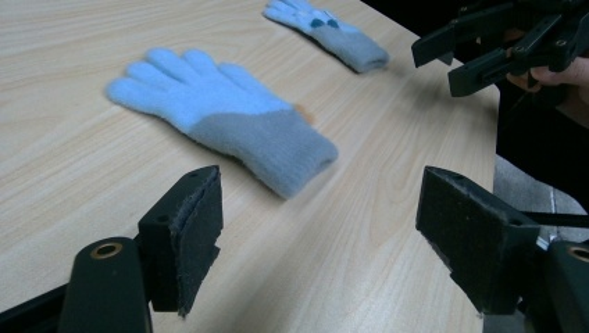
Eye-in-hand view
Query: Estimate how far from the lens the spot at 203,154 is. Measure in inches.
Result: 6.5 inches
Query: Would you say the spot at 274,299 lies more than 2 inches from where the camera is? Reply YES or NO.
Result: YES
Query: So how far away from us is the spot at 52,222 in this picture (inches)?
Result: 4.7 inches
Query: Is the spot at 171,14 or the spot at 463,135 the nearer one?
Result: the spot at 171,14
